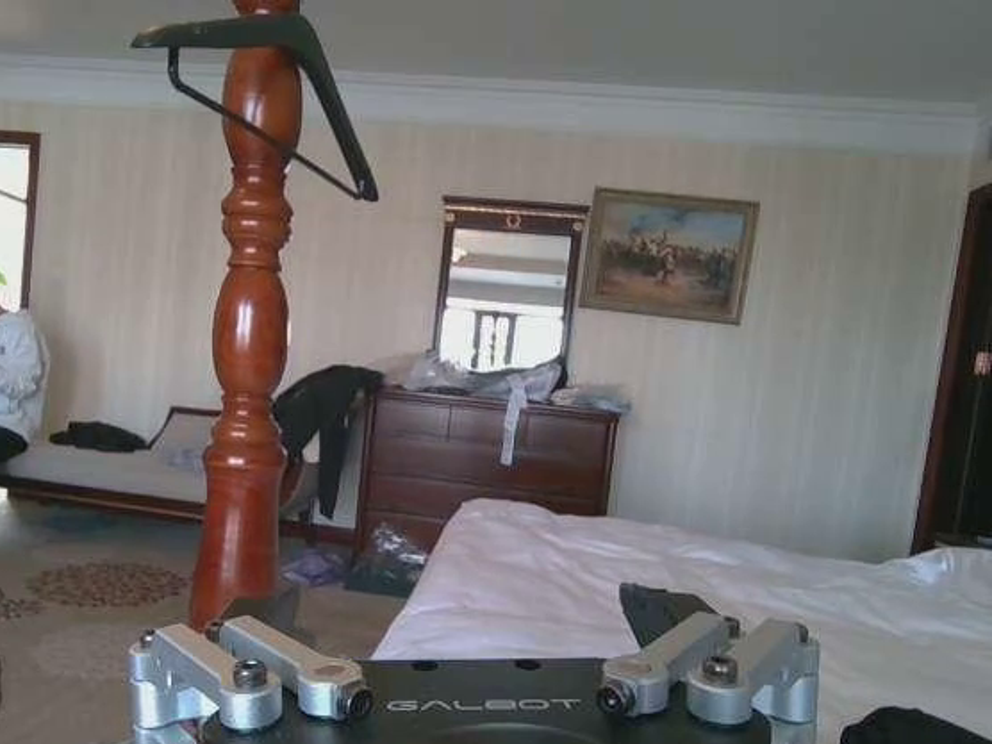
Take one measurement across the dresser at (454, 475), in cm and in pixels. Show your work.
True span ~ 113.3 cm
Edges: (363, 467), (607, 489)
Span in the image = sqrt((607 - 363)**2 + (489 - 467)**2) = 245 px
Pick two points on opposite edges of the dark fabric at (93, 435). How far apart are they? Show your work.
True span ~ 42.3 cm
Edges: (64, 431), (145, 442)
Span in the image = sqrt((145 - 64)**2 + (442 - 431)**2) = 82 px
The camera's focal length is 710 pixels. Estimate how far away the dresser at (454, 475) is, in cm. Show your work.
Distance from the camera = focal length * true span / span in the image = 710 * 113.3 / 245 = 328.3 cm
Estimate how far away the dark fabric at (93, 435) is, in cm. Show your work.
Distance from the camera = focal length * true span / span in the image = 710 * 42.3 / 82 = 366.3 cm
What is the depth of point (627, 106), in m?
3.518
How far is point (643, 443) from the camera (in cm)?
361.6
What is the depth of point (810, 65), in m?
3.070
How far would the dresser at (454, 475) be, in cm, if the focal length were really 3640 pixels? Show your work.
Distance from the camera = focal length * true span / span in the image = 3640 * 113.3 / 245 = 1683.3 cm
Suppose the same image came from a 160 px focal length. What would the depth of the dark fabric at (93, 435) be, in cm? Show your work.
Distance from the camera = focal length * true span / span in the image = 160 * 42.3 / 82 = 82.5 cm
